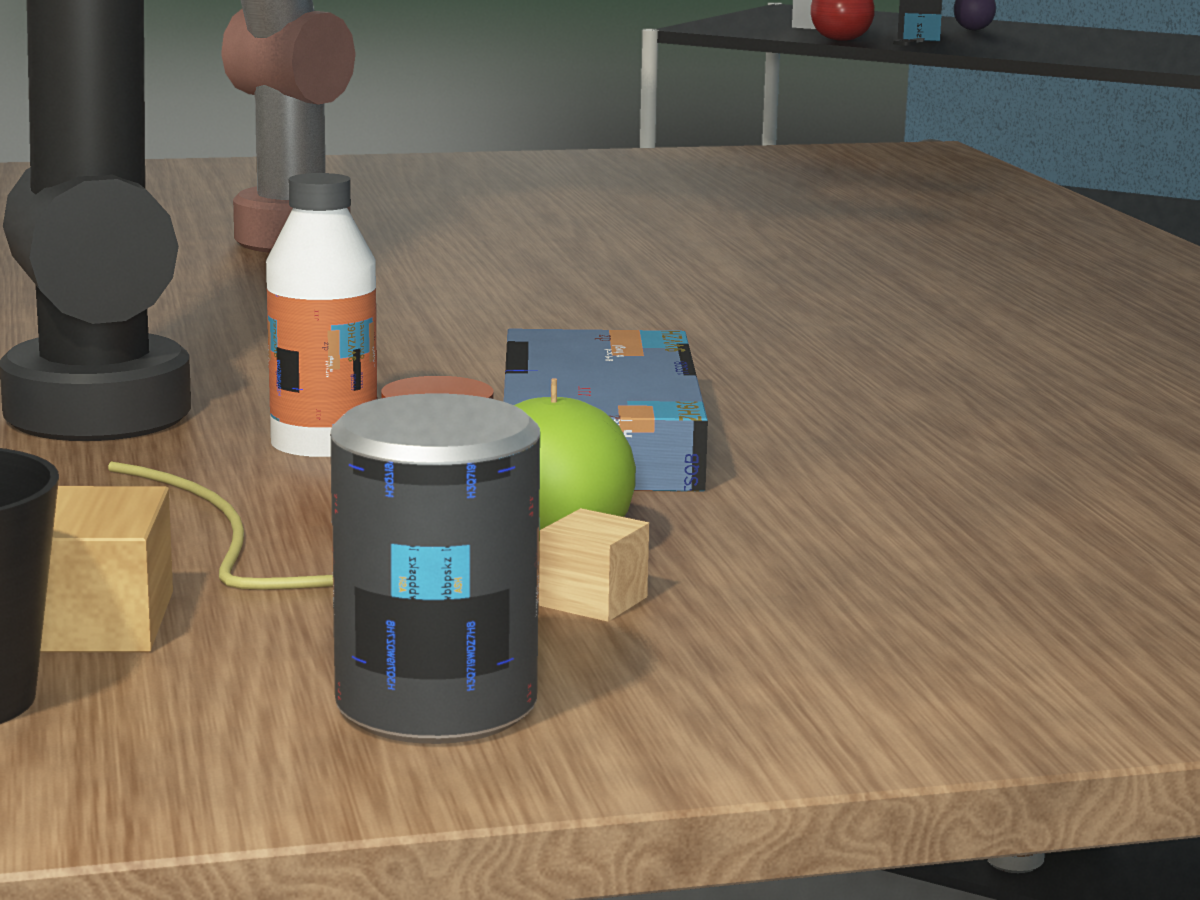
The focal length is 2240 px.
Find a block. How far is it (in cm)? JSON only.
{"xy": [593, 564], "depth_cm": 90.2}
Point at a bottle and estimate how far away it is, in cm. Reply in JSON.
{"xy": [319, 316], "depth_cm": 108.6}
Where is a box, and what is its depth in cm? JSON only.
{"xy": [624, 388], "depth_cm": 110.3}
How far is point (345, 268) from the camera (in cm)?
108.4
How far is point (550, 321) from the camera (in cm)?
137.7
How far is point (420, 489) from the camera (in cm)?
75.9
